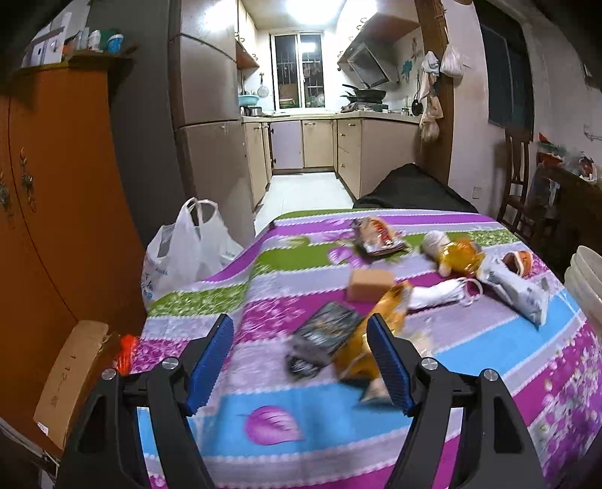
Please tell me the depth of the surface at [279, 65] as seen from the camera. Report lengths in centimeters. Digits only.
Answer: 250.5
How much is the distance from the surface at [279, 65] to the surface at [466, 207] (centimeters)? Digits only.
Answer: 314.2
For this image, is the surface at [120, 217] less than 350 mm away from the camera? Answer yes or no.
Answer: no
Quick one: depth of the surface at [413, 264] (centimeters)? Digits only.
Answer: 31.6
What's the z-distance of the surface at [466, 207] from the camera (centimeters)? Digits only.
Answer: 108.4
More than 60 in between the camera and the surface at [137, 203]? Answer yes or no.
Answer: no
